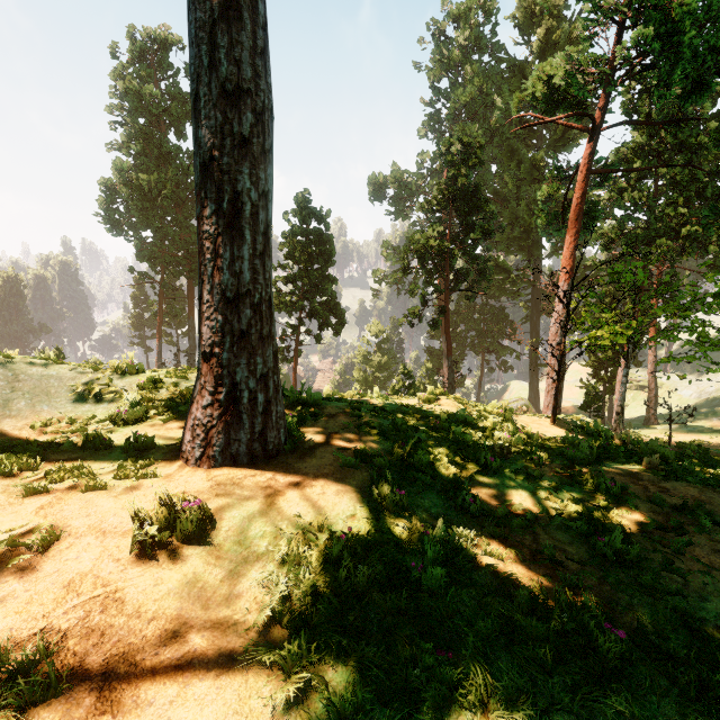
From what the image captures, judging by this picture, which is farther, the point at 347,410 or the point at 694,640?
the point at 347,410

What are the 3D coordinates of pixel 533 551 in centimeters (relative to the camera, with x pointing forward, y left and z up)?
(441, -213, -235)

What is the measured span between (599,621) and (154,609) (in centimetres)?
383

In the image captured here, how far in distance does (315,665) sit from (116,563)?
81.9 inches

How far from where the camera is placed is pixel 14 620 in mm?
2756

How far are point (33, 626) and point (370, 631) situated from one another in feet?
8.49

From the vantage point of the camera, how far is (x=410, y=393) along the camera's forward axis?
1167 inches

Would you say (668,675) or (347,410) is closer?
(668,675)

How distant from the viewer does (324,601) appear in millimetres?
3168

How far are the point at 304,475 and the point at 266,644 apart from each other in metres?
2.28

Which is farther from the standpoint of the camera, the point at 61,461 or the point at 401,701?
the point at 61,461

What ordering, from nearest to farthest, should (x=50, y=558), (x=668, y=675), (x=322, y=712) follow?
(x=322, y=712), (x=668, y=675), (x=50, y=558)

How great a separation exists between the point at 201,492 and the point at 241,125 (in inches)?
181

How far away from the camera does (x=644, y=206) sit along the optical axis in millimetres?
29000

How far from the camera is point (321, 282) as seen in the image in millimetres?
35031

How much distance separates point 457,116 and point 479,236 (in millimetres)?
34858

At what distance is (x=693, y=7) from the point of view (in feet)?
47.6

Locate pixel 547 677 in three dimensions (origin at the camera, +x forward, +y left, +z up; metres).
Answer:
(2.77, -1.44, -2.44)

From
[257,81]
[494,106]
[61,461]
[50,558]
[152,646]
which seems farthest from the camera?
[494,106]

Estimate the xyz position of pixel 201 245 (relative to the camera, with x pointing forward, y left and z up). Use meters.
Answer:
(4.83, 2.12, 1.53)

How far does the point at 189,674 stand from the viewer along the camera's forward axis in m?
2.52

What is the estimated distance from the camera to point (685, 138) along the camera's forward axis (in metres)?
26.9

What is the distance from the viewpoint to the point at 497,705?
8.61 feet
